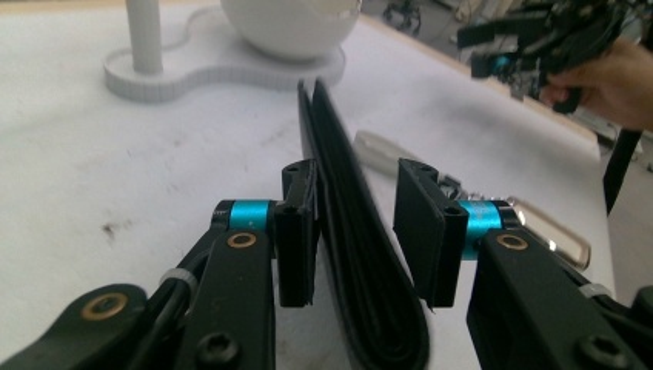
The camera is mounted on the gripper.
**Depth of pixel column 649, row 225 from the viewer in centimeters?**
approximately 178.2 cm

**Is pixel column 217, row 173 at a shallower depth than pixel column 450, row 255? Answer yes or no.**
no

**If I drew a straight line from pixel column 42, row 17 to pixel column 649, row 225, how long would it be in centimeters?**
approximately 250.4 cm

